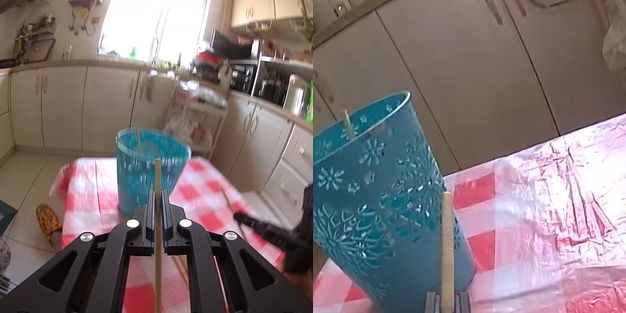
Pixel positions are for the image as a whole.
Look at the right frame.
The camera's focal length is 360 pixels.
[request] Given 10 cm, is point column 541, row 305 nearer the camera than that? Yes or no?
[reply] No
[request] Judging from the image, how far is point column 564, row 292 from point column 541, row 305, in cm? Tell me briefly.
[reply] A string stretched from point column 564, row 292 to point column 541, row 305 would measure 2 cm.
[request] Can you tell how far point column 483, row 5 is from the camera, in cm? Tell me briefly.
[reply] Point column 483, row 5 lies at roughly 97 cm from the camera.
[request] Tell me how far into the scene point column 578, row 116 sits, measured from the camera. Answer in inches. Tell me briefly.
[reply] From where the picture was taken, point column 578, row 116 is about 42 in away.
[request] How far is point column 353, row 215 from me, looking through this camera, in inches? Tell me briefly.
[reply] The distance between the lens and point column 353, row 215 is 9 in.
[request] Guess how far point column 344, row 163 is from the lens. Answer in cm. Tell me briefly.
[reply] Point column 344, row 163 has a depth from the camera of 21 cm.
